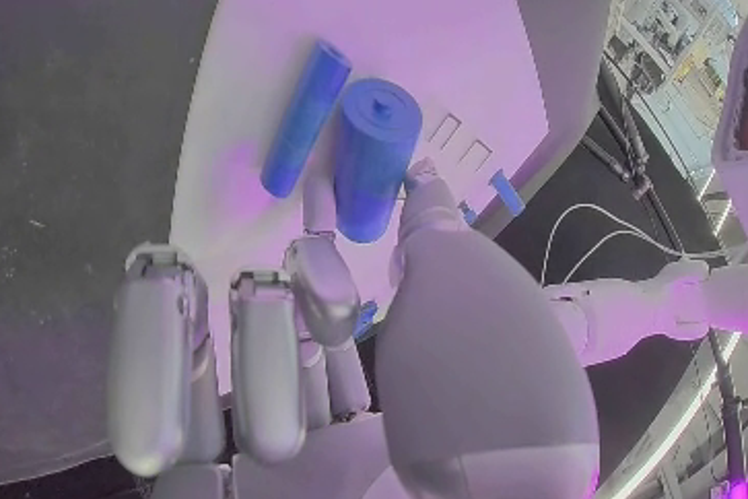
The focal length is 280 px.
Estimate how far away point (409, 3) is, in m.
0.09
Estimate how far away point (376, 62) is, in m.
0.10
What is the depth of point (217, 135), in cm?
8.6
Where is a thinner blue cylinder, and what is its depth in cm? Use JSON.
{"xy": [301, 118], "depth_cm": 8.7}
